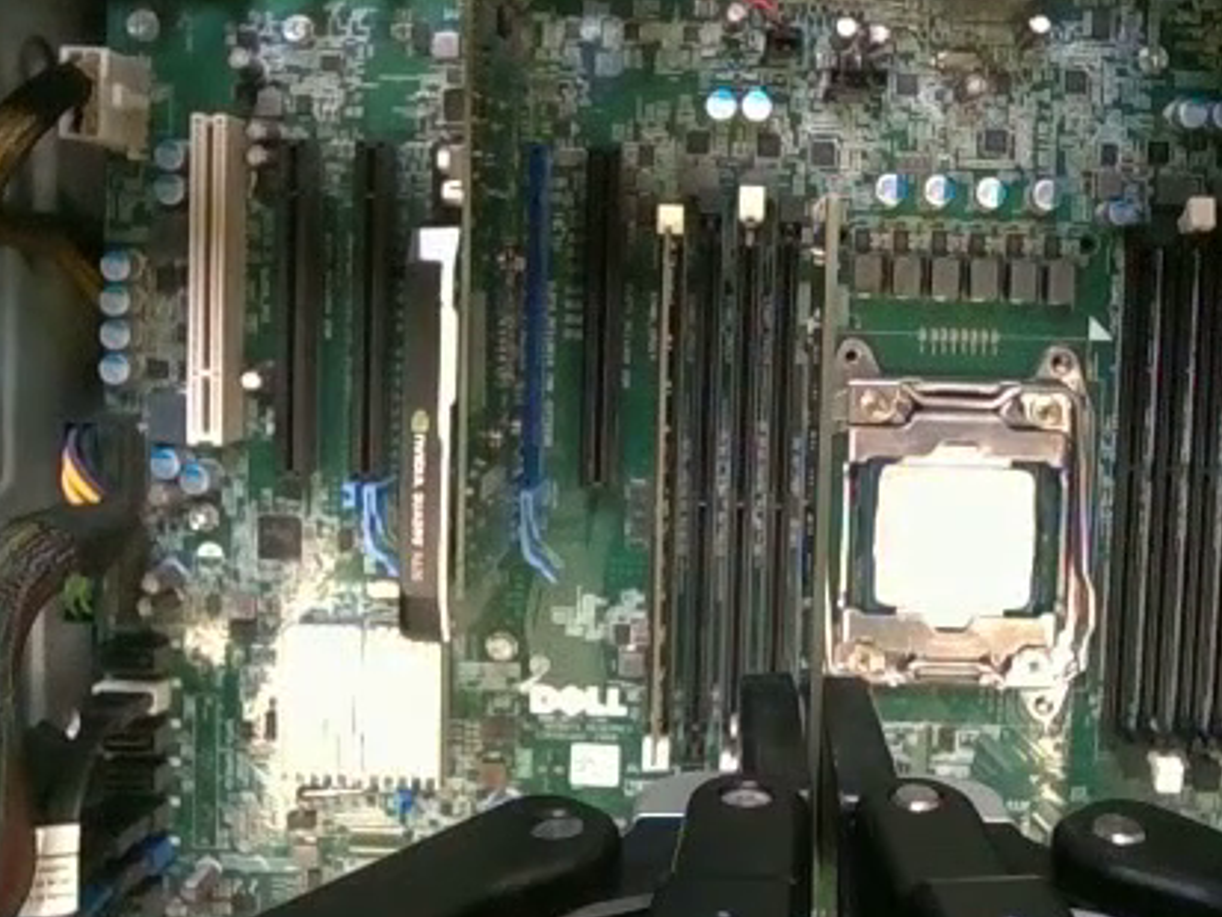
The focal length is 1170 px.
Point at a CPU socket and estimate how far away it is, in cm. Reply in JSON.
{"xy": [966, 590], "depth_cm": 31.1}
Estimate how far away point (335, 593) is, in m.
0.32
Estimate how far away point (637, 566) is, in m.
0.32
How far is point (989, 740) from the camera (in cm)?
31.9
